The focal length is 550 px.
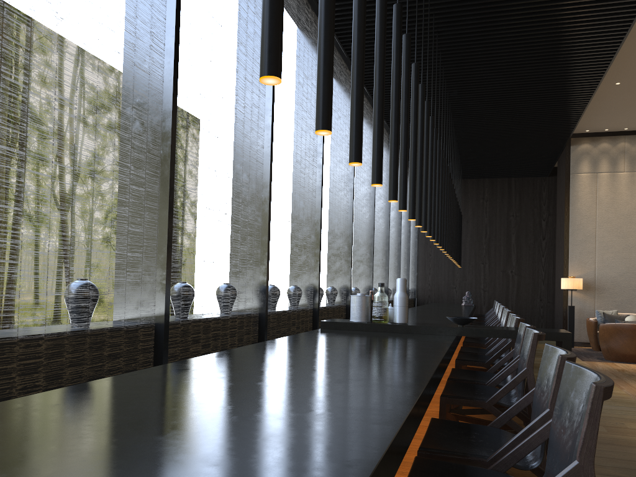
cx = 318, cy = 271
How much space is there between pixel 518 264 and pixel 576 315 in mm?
3337

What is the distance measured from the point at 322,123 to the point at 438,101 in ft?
23.3

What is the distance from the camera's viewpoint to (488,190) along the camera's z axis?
14169 mm

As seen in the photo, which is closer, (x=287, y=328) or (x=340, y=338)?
(x=340, y=338)

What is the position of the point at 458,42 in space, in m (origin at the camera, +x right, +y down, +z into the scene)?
(1.65, -2.70, 6.49)

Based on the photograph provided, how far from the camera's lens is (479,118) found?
9287 mm

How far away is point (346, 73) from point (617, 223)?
6558mm

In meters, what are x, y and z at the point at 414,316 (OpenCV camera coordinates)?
(1.15, 0.54, 6.57)

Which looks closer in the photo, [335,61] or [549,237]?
[335,61]

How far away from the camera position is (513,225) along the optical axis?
45.8 ft

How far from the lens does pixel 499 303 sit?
9739 mm

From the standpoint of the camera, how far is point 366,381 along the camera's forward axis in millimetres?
1911

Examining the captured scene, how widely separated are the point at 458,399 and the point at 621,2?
4.82m

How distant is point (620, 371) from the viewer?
7.43 metres

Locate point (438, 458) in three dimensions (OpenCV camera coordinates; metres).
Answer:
(0.41, 0.63, 1.86)

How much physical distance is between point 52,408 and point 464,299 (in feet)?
37.1

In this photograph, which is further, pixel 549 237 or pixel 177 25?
pixel 549 237

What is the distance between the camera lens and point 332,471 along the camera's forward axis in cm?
97

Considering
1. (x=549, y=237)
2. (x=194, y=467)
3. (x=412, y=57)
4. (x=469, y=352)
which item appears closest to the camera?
(x=194, y=467)

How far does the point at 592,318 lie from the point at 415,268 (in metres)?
5.15

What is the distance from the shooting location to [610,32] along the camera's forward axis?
20.1 ft

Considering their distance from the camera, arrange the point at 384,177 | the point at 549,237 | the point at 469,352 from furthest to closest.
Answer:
1. the point at 549,237
2. the point at 384,177
3. the point at 469,352

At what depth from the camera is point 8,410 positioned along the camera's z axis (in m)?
1.35
